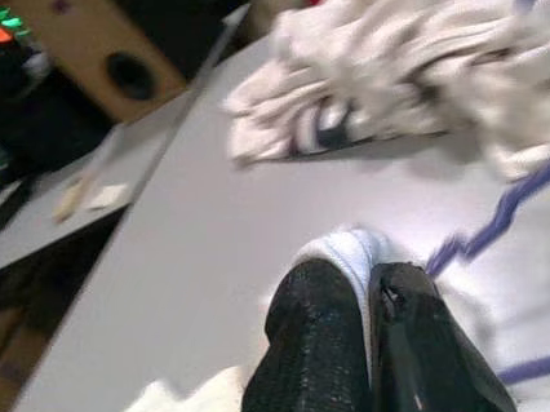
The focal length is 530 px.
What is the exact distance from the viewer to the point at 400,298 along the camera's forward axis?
7.5cm

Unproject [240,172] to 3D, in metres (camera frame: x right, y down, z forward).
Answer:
(-0.041, -0.040, 0.644)

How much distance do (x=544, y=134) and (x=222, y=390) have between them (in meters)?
0.280

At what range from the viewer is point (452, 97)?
0.389 m

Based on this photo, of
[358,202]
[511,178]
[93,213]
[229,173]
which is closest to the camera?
[511,178]

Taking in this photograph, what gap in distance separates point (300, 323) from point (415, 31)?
1.327ft

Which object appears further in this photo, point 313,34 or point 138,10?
point 138,10

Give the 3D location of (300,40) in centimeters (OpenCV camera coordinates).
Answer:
(2.6, -17.0, 55.0)

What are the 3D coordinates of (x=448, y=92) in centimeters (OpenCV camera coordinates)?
(13.2, -8.6, 39.3)

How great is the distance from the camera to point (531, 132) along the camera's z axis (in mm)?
345

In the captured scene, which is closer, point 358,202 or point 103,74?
point 358,202

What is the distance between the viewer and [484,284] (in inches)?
12.08

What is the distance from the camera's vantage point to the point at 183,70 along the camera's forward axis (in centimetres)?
105.2

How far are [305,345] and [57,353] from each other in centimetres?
63.0

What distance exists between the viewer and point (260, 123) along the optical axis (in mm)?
644

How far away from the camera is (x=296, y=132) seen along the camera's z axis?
1.866ft

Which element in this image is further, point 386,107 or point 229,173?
point 229,173

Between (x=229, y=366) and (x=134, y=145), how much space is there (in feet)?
2.253

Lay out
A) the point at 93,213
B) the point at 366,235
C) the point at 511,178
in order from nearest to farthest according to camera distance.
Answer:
the point at 366,235, the point at 511,178, the point at 93,213

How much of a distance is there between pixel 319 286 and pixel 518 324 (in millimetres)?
240

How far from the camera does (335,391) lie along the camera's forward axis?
0.193ft

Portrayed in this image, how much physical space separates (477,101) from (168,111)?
2.479ft

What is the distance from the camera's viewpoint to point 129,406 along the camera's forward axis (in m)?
0.449
